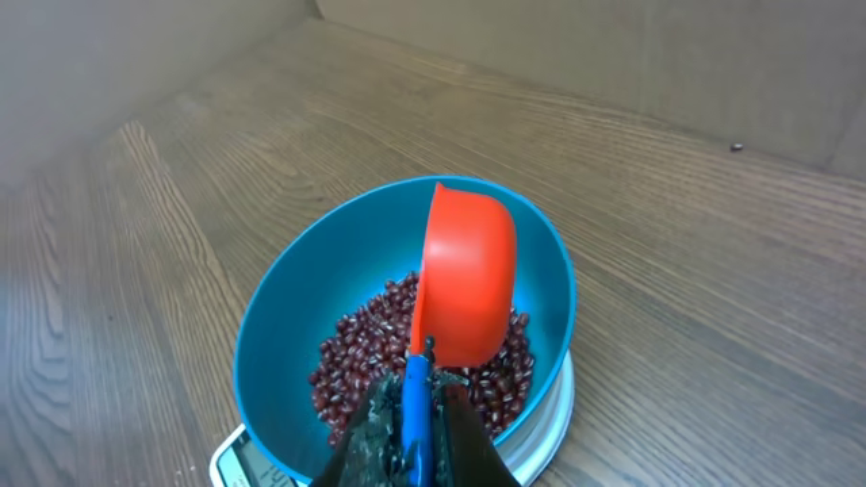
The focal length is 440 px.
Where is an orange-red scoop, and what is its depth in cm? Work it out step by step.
Location: (470, 241)
Edge pixels: (453, 366), (479, 195)
Apparent size = sqrt((479 - 453)^2 + (366 - 195)^2) = 173 px
True size ≈ 6.0 cm
Depth = focal length * true size / apparent size = 440 * 6.0 / 173 = 15.3 cm
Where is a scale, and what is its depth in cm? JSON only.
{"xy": [241, 461], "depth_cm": 27.2}
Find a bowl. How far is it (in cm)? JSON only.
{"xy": [356, 250], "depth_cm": 28.0}
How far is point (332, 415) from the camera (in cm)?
23.0
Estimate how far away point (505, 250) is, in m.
0.145
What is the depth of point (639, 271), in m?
0.300
